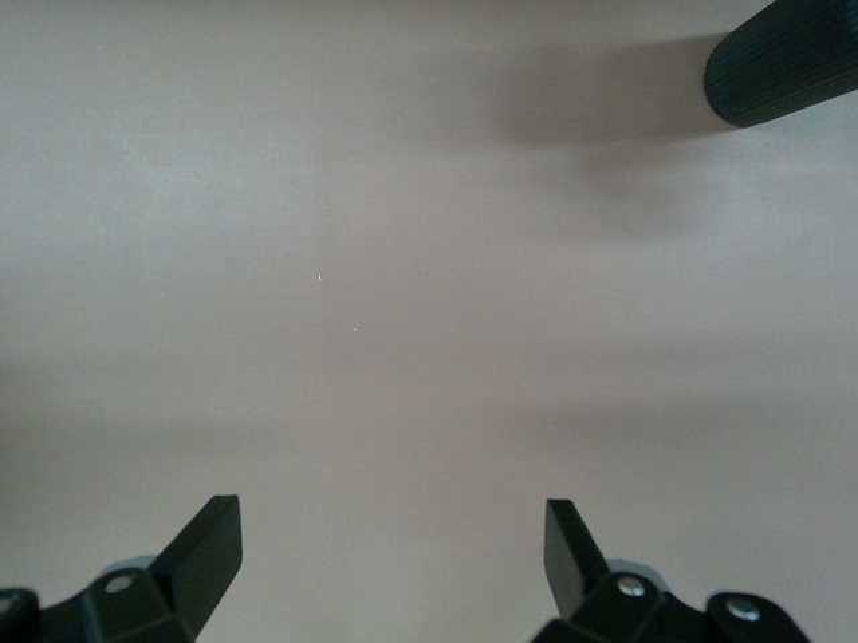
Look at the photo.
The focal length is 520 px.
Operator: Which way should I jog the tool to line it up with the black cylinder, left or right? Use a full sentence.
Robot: To center on the black cylinder, the arm must translate right.
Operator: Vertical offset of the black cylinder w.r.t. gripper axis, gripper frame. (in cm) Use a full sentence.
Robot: In the gripper's frame, the black cylinder sits relative to its pointing line, up or down, at 23.0 cm up.
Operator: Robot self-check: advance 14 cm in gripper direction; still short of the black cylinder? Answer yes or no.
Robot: Yes
